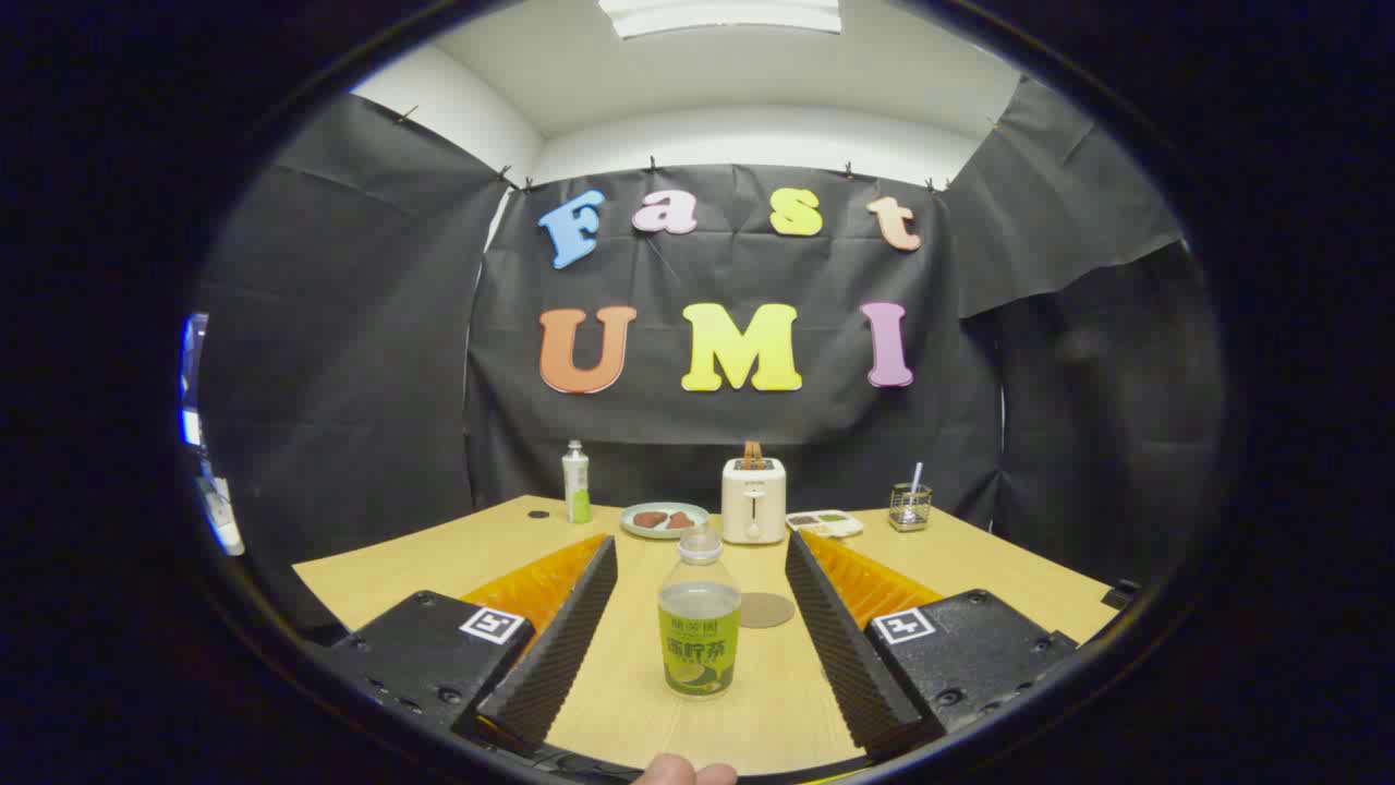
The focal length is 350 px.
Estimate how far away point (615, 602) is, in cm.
36.9
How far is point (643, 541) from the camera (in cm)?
62.3
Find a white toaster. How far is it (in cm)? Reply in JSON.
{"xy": [753, 499], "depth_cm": 61.9}
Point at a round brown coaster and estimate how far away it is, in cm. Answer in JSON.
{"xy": [765, 610], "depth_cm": 35.8}
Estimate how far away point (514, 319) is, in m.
0.983
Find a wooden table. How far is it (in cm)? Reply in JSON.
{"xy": [436, 562], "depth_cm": 36.3}
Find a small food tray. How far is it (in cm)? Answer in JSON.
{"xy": [825, 523], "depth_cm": 67.7}
